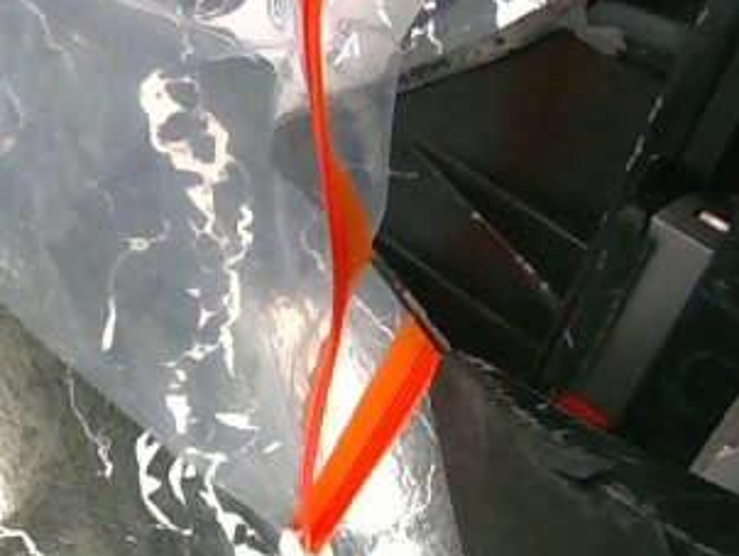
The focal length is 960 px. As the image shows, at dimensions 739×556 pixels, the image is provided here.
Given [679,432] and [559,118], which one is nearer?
[679,432]

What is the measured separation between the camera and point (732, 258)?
111 mm

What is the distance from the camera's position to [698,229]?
0.118m

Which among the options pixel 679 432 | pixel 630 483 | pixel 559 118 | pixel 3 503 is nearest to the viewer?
pixel 630 483

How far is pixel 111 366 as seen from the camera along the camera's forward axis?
32.6 centimetres

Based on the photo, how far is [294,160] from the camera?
0.191 metres

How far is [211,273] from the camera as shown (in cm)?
33.2

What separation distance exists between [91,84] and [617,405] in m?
0.243

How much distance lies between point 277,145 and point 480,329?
6.0 centimetres

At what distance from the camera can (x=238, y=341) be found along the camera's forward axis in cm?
33.6

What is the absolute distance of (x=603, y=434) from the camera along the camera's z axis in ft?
0.381

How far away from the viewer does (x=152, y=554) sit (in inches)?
13.12

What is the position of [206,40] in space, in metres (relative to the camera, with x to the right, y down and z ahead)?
(-0.057, -0.083, 0.327)

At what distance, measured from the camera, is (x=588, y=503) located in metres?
0.095

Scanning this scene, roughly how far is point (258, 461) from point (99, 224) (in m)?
0.101

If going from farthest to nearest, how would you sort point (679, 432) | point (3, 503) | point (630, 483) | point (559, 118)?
point (3, 503) > point (559, 118) > point (679, 432) > point (630, 483)

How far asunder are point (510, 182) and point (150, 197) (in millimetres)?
195

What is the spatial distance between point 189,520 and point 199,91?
0.151 metres

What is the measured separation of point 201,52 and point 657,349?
241 mm

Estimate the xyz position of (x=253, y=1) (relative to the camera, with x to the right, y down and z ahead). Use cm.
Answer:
(-4.1, -9.7, 33.0)

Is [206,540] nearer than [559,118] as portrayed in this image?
No

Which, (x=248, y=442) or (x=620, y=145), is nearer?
(x=620, y=145)

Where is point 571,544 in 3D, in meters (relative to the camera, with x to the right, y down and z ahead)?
(0.019, 0.026, 0.099)
